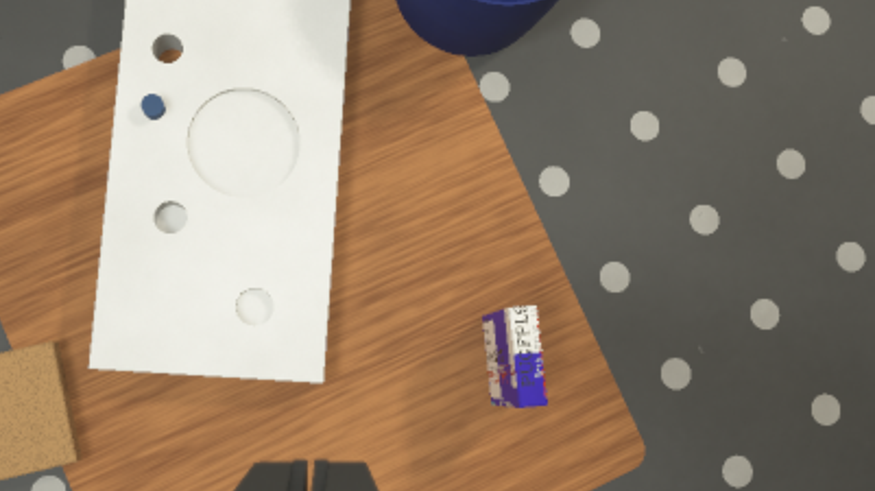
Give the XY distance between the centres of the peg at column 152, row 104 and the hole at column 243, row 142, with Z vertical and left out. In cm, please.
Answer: 4.4
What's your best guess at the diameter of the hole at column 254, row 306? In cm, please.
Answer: 1.7
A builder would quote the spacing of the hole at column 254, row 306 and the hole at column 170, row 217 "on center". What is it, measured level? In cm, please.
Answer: 5.6
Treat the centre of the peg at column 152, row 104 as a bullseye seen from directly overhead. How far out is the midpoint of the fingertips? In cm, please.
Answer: 15.3
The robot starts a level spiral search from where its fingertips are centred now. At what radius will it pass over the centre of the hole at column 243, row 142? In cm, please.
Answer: 12.6
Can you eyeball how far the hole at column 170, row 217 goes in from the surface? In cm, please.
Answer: 1.2
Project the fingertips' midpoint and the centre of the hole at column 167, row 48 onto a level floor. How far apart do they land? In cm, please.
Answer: 17.8
